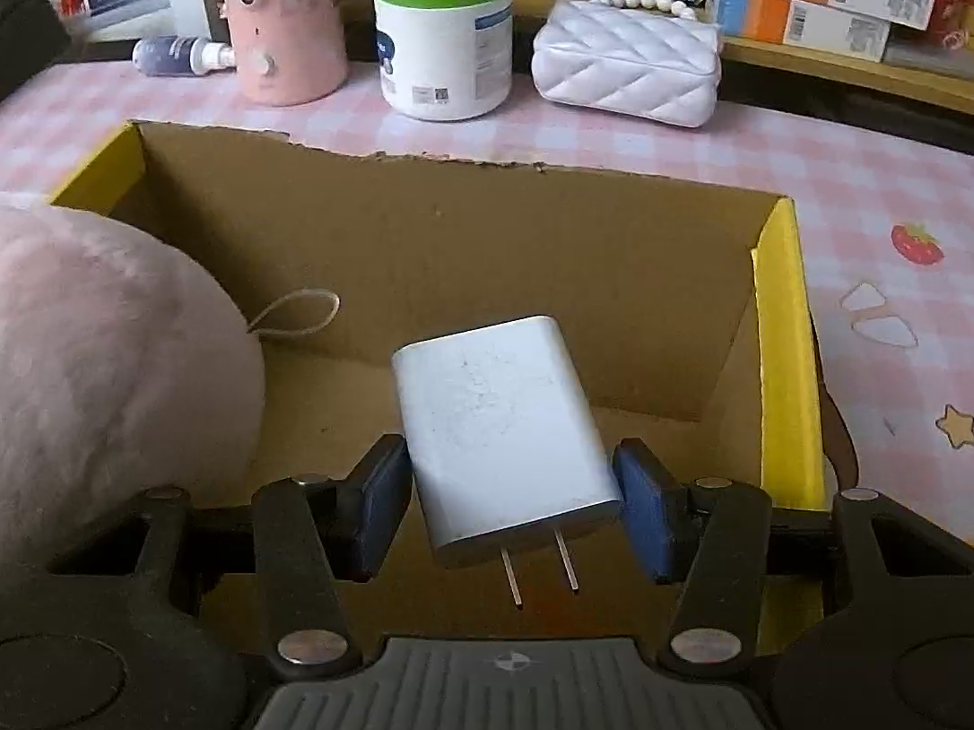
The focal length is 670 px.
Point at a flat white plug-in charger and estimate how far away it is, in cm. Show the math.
Position in the image: (506, 433)
Edge pixels: (417, 487), (600, 441)
Size in pixels = sqrt((600 - 417)^2 + (487 - 441)^2) = 189 px
Physical size: about 3.8 cm
Depth = focal length * physical size / size in pixels = 670 * 3.8 / 189 = 13.5 cm
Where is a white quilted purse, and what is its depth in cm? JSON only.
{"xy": [627, 70], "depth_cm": 41.9}
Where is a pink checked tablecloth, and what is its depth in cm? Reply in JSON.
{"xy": [936, 200], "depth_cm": 40.9}
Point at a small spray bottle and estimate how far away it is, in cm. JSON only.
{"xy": [183, 56], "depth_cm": 50.2}
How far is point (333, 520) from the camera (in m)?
0.098
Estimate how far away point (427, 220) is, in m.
0.229
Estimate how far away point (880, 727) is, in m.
0.041
